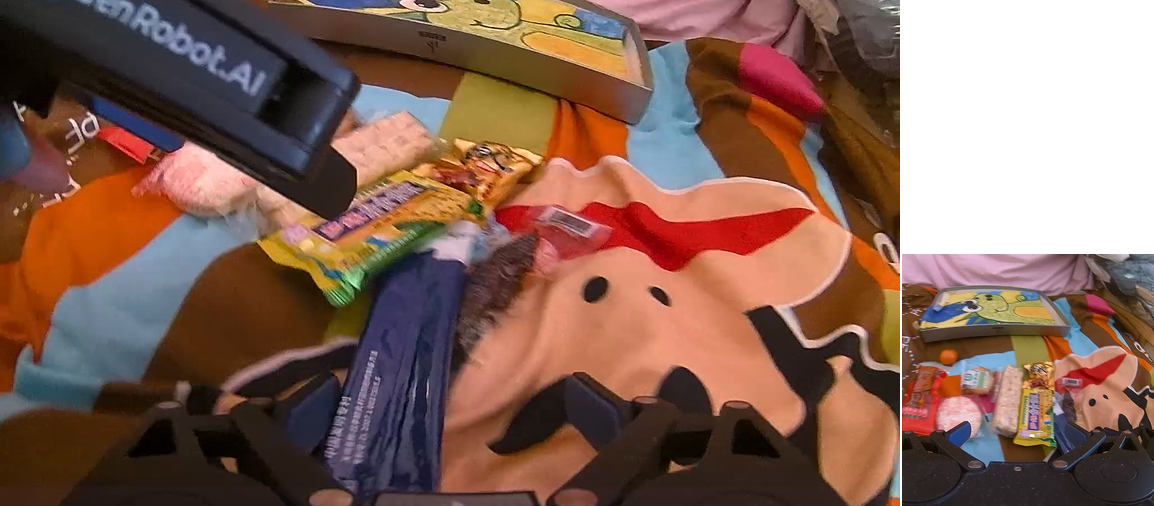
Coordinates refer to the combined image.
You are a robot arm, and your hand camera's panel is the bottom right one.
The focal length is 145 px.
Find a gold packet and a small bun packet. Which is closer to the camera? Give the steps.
Gold packet: at (1039, 372), depth ≈ 27.9 cm
Small bun packet: at (977, 380), depth ≈ 23.2 cm
Compare the depths: 23.2 < 27.9
Closer to the camera: small bun packet
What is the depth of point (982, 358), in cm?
27.5
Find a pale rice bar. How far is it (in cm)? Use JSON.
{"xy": [1008, 399], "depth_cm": 21.9}
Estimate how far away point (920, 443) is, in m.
0.07
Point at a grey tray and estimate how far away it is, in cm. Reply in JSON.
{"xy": [996, 330], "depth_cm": 28.5}
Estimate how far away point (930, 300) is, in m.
0.29
